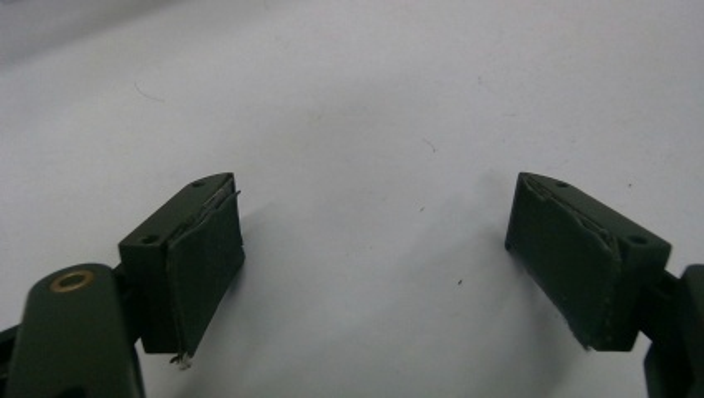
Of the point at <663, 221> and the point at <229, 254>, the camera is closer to the point at <229, 254>.
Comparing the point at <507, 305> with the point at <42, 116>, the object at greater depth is the point at <42, 116>.
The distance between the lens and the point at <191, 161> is 11.8 centimetres.
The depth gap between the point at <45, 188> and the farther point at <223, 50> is 2.7 centimetres.
